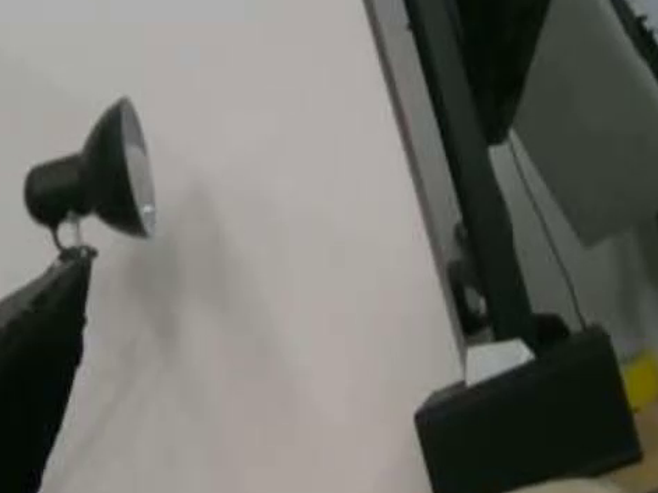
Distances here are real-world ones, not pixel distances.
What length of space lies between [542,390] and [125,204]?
475mm

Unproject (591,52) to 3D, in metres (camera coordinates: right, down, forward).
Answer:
(0.647, -0.359, 1.689)

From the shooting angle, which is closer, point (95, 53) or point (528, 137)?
point (95, 53)

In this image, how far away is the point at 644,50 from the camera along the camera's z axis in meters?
1.696

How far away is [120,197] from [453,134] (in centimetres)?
48.0

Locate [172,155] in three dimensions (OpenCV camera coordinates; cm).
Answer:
(-22.1, -9.5, 94.3)

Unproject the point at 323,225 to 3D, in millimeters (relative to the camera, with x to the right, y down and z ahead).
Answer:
(-9, -20, 898)

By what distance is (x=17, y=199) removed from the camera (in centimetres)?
100.2

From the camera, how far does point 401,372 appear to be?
87.4 cm

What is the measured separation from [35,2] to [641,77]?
1364 millimetres

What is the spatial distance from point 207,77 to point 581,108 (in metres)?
1.210

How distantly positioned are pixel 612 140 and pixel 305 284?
1212 mm

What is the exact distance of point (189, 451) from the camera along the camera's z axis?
0.941 metres

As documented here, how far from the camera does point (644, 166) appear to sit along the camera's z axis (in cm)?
179.3

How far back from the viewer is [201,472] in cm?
93.6

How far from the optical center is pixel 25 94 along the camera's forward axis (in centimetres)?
99.4

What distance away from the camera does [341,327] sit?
0.893 meters

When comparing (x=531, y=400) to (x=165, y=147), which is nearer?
(x=531, y=400)

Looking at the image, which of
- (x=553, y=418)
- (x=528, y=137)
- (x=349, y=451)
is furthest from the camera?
(x=528, y=137)

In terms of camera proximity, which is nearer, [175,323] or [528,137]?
[175,323]

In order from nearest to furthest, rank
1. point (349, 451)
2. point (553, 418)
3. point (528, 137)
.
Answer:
1. point (553, 418)
2. point (349, 451)
3. point (528, 137)

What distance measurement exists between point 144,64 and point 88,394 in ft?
1.207

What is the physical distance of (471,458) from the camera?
68.6 cm
